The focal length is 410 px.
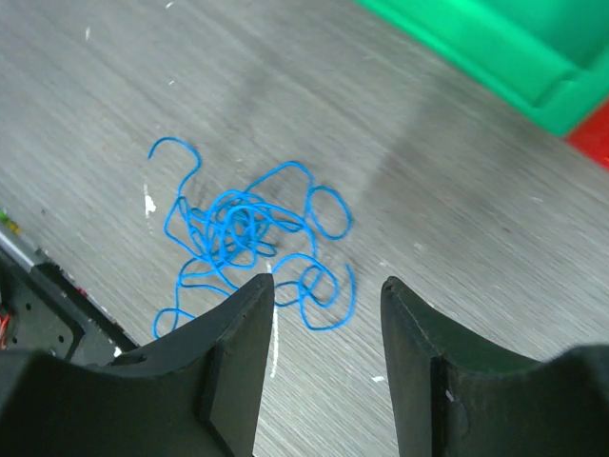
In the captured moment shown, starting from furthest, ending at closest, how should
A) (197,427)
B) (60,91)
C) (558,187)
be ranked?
(60,91) > (558,187) > (197,427)

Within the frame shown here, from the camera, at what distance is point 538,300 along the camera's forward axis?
0.662ft

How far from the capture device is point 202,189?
27.2 centimetres

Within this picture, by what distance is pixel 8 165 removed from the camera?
0.342m

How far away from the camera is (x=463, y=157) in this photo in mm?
205

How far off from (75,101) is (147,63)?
7.0 cm

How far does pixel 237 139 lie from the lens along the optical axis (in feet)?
0.838

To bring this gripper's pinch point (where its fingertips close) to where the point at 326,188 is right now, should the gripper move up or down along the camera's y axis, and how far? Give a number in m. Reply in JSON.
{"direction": "up", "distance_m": 0.043}

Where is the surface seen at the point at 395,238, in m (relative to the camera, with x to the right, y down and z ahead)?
(0.051, 0.006, 0.227)

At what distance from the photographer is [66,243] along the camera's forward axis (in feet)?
1.088

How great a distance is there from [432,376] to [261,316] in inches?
2.45

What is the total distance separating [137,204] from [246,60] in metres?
0.127

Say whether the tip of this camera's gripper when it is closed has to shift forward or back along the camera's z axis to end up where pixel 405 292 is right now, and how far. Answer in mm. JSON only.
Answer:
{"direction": "back", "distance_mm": 31}

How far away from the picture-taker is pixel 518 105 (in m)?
0.165

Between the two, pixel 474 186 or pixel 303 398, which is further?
pixel 303 398

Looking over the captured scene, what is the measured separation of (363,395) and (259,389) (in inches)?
5.99

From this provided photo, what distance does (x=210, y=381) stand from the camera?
0.073 metres

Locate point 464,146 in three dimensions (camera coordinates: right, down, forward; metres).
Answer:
(0.082, -0.042, 0.204)

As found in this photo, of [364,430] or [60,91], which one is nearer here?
[364,430]

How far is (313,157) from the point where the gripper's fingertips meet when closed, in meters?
0.108

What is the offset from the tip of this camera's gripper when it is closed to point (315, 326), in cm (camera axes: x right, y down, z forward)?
(0.0, 4.1, 10.7)

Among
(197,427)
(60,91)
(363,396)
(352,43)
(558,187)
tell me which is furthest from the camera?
(60,91)

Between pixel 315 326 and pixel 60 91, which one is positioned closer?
pixel 315 326

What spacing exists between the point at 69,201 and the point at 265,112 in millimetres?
178

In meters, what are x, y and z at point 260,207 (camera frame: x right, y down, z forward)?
(-0.026, -0.013, 0.252)

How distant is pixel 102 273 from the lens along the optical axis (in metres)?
0.322
